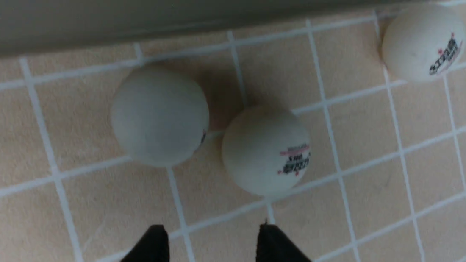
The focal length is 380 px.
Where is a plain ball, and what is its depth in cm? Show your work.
Position in the image: (424, 43)
Opposite edges: (398, 17), (449, 67)
Size in pixels = √((449 − 398)² + (67 − 17)²) = 71 px
Real size ≈ 3.8 cm
Distance = focal length × real size / size in pixels = 380 × 3.8 / 71 = 20.3 cm
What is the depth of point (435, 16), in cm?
19.7
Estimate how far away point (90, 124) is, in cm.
16.6
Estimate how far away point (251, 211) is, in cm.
19.6
